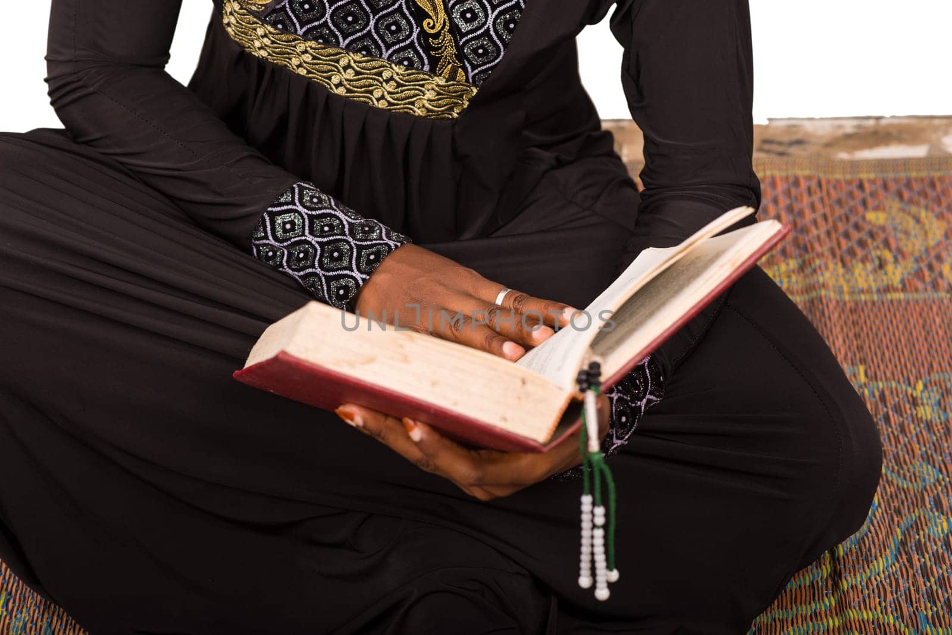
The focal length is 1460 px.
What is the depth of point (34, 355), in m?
1.224
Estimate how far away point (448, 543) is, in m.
1.266
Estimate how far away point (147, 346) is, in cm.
121.2
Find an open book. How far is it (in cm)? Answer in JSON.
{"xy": [485, 379], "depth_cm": 97.9}
